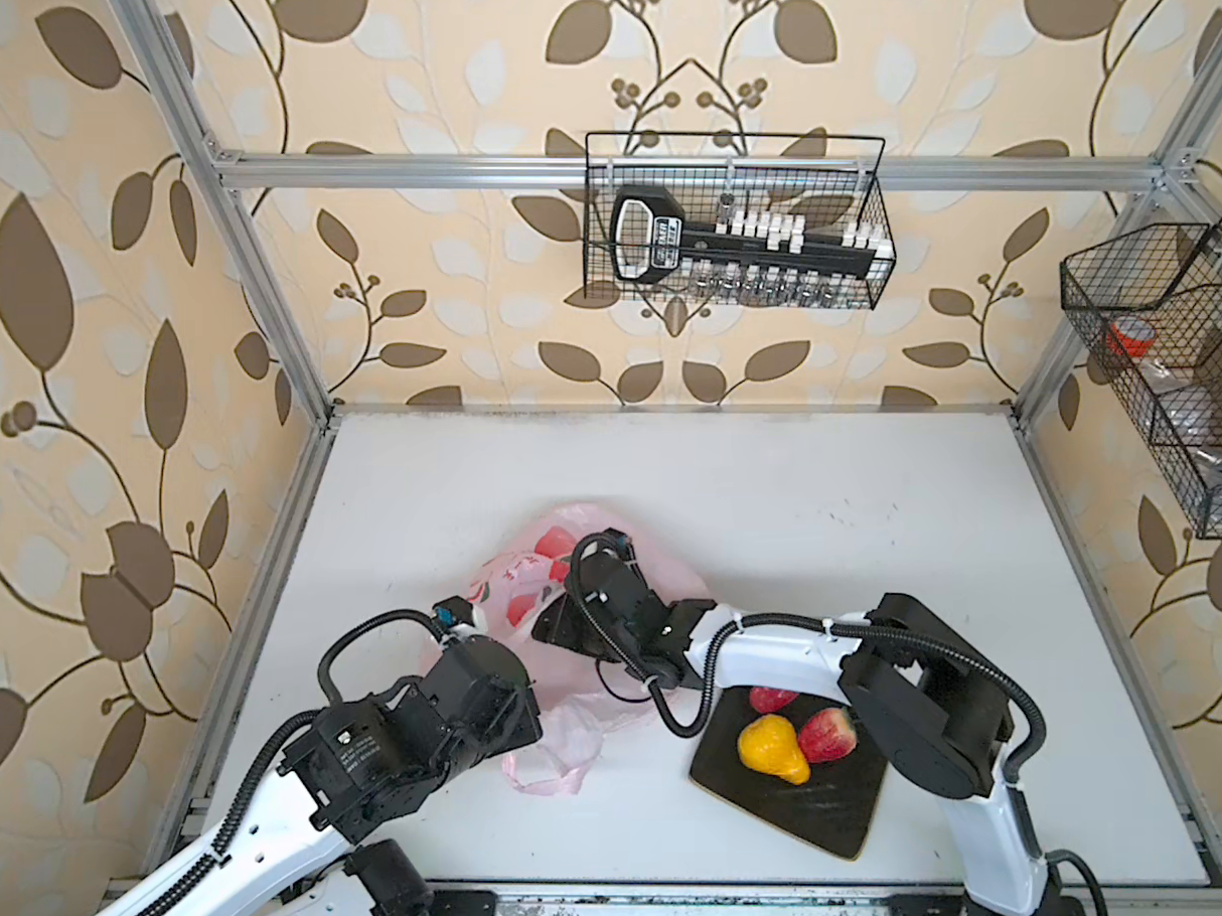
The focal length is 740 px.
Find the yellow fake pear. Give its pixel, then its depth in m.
(767, 744), 0.814 m
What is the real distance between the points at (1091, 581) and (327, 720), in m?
1.044
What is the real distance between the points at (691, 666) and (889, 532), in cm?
53.8
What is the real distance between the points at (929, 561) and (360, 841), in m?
0.827
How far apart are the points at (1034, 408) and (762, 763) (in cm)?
79.9
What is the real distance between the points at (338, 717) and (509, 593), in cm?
32.7
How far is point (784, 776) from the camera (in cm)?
82.5
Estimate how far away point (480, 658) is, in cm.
55.0
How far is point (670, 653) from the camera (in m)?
0.685
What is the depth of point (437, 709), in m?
0.544
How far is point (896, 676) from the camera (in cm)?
52.1
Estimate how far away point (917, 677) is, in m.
0.577
